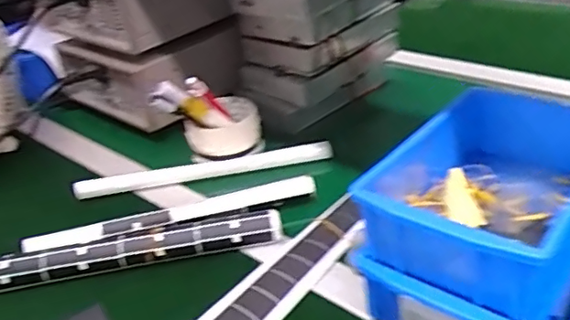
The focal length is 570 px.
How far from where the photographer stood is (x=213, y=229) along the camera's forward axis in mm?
547

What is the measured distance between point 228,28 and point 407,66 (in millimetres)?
275

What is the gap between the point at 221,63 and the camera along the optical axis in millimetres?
789

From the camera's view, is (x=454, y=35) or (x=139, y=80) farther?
(x=454, y=35)

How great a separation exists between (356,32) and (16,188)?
477mm

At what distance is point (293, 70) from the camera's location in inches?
29.16

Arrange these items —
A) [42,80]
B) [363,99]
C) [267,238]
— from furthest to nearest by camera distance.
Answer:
[42,80]
[363,99]
[267,238]

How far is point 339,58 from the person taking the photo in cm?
75.2

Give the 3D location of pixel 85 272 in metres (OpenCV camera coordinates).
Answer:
(-0.189, 0.107, 0.545)

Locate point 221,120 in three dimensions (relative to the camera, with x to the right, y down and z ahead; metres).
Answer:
(-0.073, -0.046, 0.659)

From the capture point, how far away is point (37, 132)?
2.681 feet

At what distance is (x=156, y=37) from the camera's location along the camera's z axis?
2.342 feet

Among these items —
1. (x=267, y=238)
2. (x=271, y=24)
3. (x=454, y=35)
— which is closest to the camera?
(x=267, y=238)

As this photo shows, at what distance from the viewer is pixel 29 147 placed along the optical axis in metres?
0.79

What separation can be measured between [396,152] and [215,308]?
0.20m

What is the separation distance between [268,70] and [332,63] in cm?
8.4

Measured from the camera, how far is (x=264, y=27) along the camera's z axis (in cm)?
74.2

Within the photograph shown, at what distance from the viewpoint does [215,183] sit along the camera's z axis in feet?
2.21

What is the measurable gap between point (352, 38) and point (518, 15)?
43.4 cm

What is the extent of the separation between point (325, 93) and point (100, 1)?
0.30 meters

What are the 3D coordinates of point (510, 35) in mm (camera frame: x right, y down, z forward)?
(426, -236, 1083)

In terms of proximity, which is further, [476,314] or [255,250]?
[255,250]

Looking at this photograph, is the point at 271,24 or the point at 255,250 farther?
the point at 271,24
